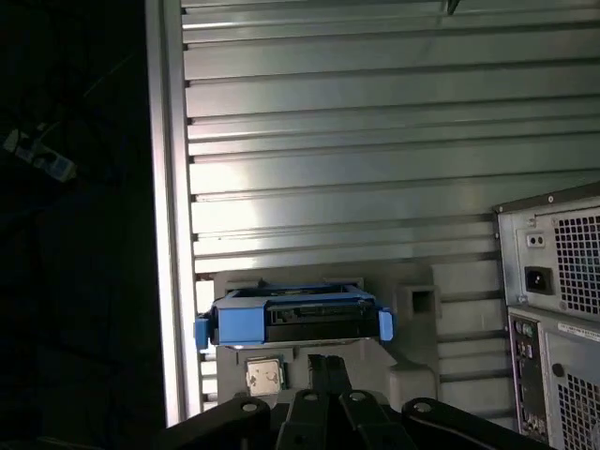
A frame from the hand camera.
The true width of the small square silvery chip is 34mm.
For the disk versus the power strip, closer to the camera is the disk.
